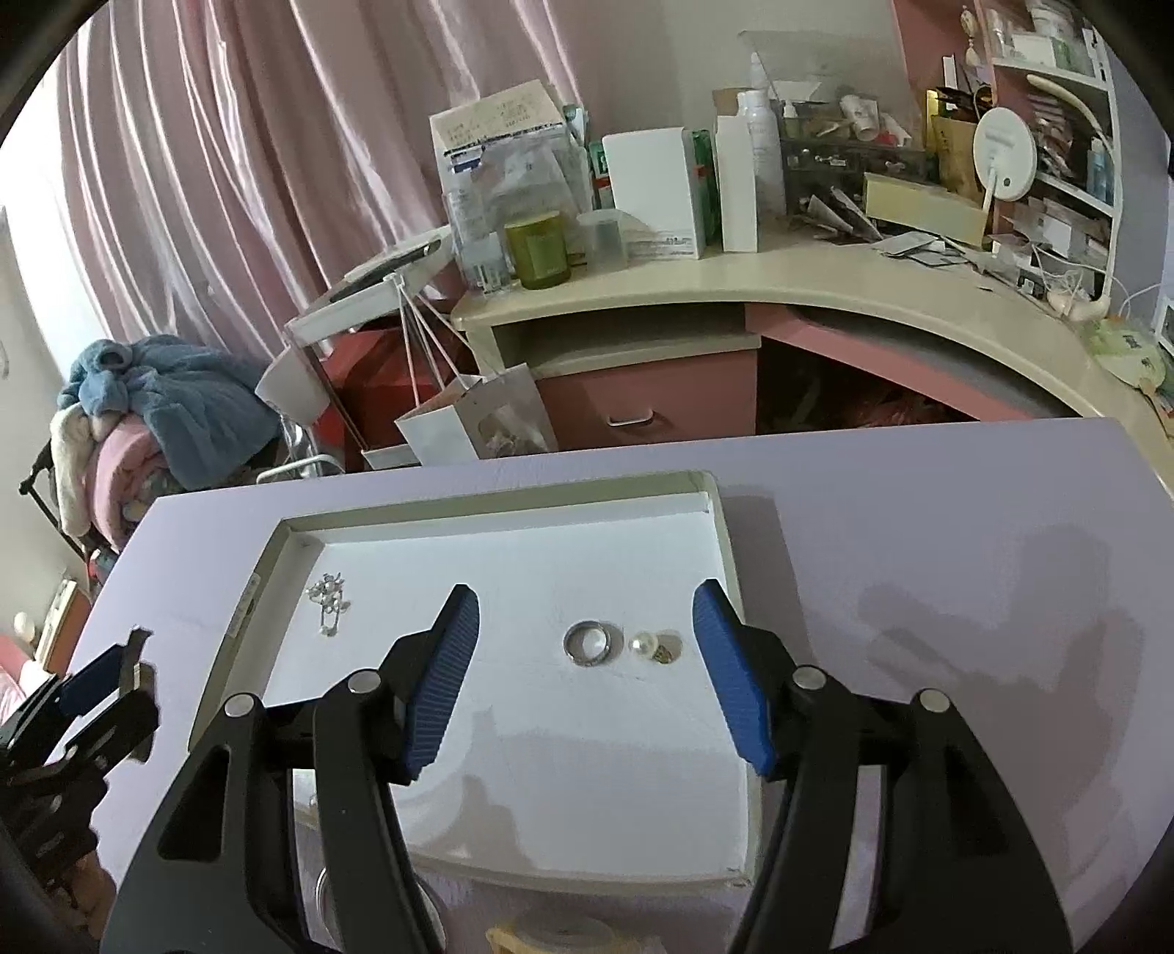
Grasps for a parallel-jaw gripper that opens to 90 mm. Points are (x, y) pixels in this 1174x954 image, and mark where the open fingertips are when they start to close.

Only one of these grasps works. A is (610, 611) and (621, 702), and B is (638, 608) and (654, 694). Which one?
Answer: B

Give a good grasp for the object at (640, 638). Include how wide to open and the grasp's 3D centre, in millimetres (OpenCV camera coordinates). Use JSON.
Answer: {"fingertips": [[644, 619], [655, 682]], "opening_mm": 32, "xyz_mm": [28, 76, 189]}

